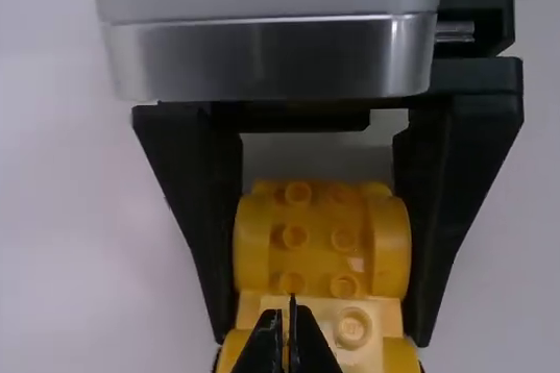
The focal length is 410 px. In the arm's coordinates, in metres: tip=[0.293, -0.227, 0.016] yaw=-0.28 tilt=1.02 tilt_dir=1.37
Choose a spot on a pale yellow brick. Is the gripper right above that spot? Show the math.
Pale yellow brick: pixel (350, 323)
Going straight down, the gripper lands at: (300, 366)
Gap right in the image ≈ 0.017 m
Gap up in the image ≈ 0.006 m
Image right, in the arm's axes = (cos(yaw), sin(yaw)) = (cos(-0.28), sin(-0.28)) = (0.961, -0.276)
Image up, in the arm's axes = (-sin(yaw), cos(yaw)) = (0.276, 0.961)
Move = gap right * image right + gap up * image up = 0.017 * (0.961, -0.276) + 0.006 * (0.276, 0.961) = (0.018, 0.001) m
Target = tip + move = (0.293, -0.227) + (0.018, 0.001) = (0.311, -0.226) m
Distance to move = sqrt(0.018^2 + 0.001^2) = 0.018 m
Lined up (within 0.02 m)? 0.018 < 0.02, so yes
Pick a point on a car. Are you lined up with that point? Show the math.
Car: pixel (324, 251)
Going straight down, the gripper lands at: (300, 366)
Gap right in the image ≈ 0.011 m
Gap up in the image ≈ 0.029 m
Image right, in the arm's axes = (cos(yaw), sin(yaw)) = (cos(-0.28), sin(-0.28)) = (0.961, -0.276)
Image up, in the arm's axes = (-sin(yaw), cos(yaw)) = (0.276, 0.961)
Move = gap right * image right + gap up * image up = 0.011 * (0.961, -0.276) + 0.029 * (0.276, 0.961) = (0.019, 0.025) m
Target = tip + move = (0.293, -0.227) + (0.019, 0.025) = (0.312, -0.202) m
Distance to move = sqrt(0.019^2 + 0.025^2) = 0.031 m
Lined up (within 0.02 m)? 0.031 >= 0.02, so no
